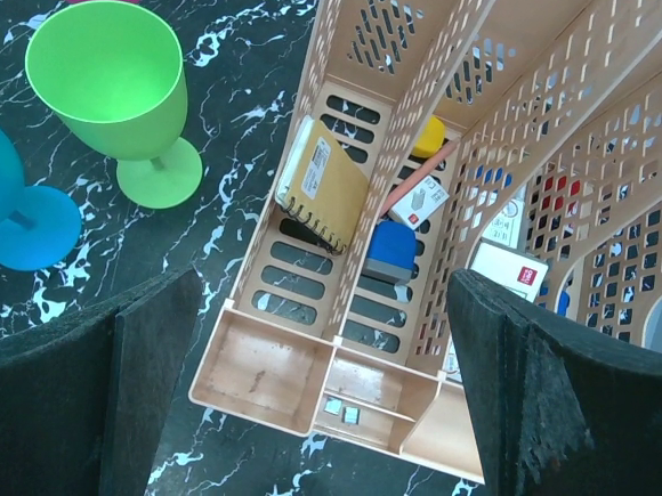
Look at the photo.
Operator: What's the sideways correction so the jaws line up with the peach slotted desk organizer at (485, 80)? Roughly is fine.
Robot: Maybe 5 in to the right.
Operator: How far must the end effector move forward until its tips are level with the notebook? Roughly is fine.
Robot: Something like 7 in.
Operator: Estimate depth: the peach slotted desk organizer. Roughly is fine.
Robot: It's about 15 in away.
